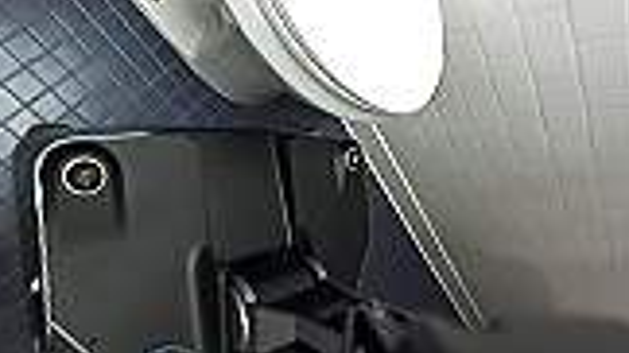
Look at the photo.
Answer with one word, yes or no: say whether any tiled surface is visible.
Yes
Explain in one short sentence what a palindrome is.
A palindrome is a word or phrase that reads the same forwards and backwards.
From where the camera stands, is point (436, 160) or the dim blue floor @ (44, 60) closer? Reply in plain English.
Between point (436, 160) and the dim blue floor @ (44, 60), the one closer to the camera is the dim blue floor @ (44, 60).
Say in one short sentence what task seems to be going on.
The task is unclear, but the black device is close to a round white object in a tiled area.
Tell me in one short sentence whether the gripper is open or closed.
It isn't possible to tell, because no gripper fingers are clearly visible.
